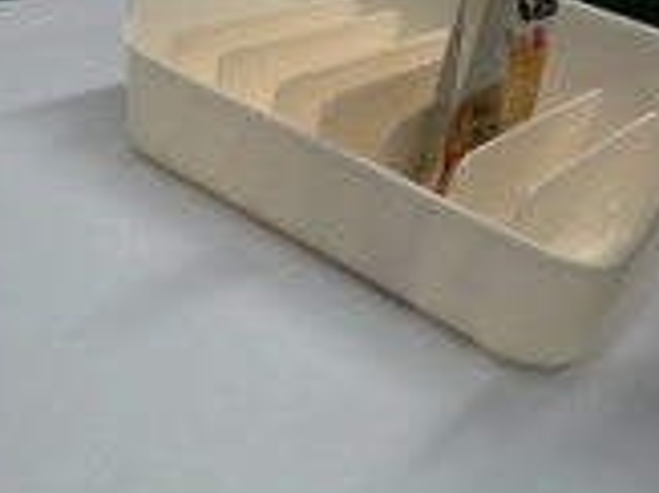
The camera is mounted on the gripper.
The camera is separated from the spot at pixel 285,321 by 302 millimeters.
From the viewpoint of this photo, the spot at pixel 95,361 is 265 millimeters away.
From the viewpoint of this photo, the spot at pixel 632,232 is 368 millimeters away.
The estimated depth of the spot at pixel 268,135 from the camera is 321 millimeters.
